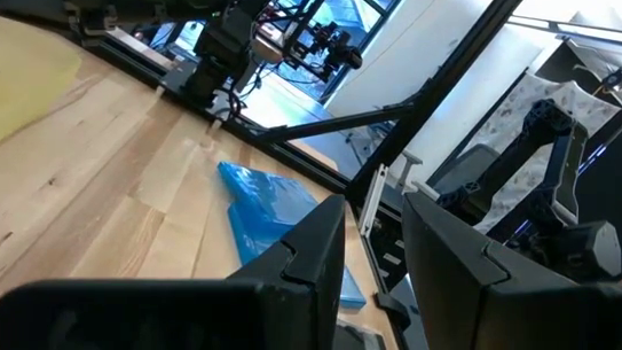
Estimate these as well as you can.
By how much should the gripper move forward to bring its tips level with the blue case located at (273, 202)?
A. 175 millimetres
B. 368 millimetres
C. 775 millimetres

B

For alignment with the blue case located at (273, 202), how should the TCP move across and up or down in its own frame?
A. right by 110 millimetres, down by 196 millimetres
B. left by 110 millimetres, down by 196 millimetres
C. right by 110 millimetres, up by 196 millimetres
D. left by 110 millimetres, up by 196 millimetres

B

